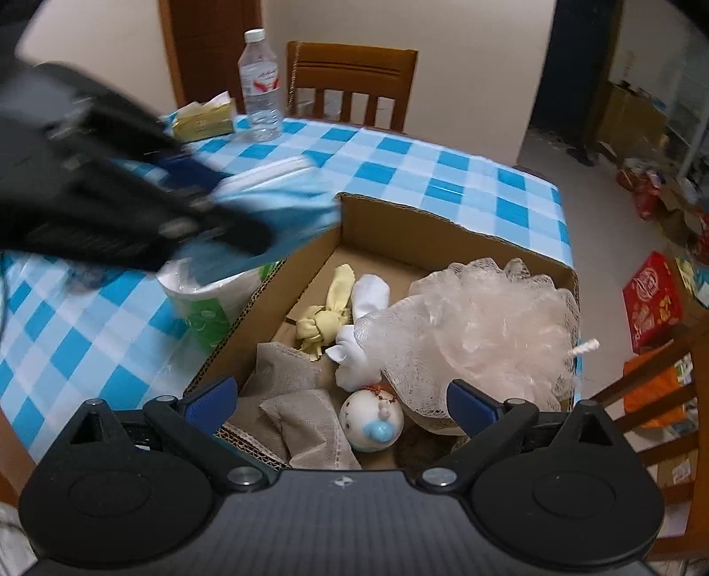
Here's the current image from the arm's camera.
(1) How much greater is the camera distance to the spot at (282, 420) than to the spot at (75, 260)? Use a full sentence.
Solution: Measured from the camera, the spot at (282, 420) sits behind the spot at (75, 260) by 15.7 cm.
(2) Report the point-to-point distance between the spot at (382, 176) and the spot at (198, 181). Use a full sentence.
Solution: The distance separating the spot at (382, 176) and the spot at (198, 181) is roughly 39.5 cm.
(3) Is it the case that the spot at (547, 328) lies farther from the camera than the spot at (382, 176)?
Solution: No.
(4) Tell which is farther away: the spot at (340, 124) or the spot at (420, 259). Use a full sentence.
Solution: Out of the spot at (340, 124) and the spot at (420, 259), the one further from the camera is the spot at (340, 124).
